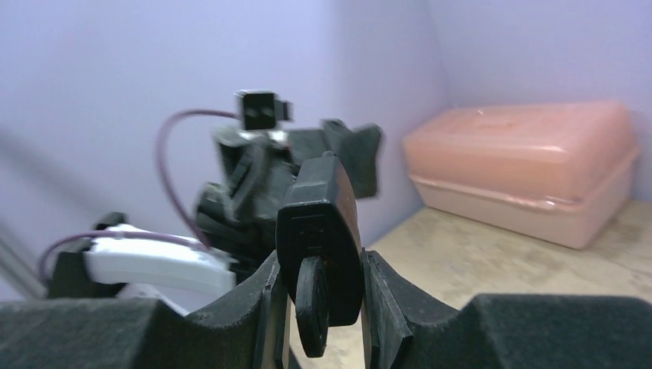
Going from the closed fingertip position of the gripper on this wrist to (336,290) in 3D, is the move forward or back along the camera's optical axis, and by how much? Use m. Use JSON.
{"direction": "back", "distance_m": 0.029}

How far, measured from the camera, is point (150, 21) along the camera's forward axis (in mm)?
608

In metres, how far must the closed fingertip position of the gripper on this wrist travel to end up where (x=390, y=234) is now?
0.764

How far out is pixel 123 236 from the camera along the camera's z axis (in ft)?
1.343

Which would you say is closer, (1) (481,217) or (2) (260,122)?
(2) (260,122)

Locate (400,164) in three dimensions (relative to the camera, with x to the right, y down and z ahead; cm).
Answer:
(18.7, -6.8, 90.8)

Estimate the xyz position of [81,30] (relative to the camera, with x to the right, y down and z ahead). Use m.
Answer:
(-0.432, -0.274, 0.570)

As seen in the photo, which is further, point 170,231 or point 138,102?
point 170,231

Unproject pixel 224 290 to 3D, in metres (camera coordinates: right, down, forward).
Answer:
(-0.126, 0.119, 0.389)

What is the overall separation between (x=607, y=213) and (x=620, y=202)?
0.050 m

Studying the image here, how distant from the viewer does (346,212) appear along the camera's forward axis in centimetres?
11.7

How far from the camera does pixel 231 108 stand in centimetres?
70.0

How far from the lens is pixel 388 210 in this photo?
916mm

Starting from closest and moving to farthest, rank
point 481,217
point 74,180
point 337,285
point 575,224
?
1. point 337,285
2. point 575,224
3. point 74,180
4. point 481,217

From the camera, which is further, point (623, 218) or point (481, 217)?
point (481, 217)

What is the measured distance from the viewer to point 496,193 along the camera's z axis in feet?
2.172

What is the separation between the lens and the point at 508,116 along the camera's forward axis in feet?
2.294

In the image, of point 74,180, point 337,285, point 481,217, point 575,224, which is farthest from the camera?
point 481,217

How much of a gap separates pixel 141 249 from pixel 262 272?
0.357 metres

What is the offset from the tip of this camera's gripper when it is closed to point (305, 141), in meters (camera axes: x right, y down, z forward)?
(-0.024, -0.074, 0.184)

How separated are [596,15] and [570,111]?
15.8 cm

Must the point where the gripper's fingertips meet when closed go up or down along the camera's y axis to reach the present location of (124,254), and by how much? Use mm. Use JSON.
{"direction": "down", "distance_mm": 51}

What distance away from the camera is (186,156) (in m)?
0.683

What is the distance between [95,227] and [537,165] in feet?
2.192

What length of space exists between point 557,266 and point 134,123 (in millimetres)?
823

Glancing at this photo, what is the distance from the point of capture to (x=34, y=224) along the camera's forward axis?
60.2cm

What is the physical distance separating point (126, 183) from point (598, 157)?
85.0 centimetres
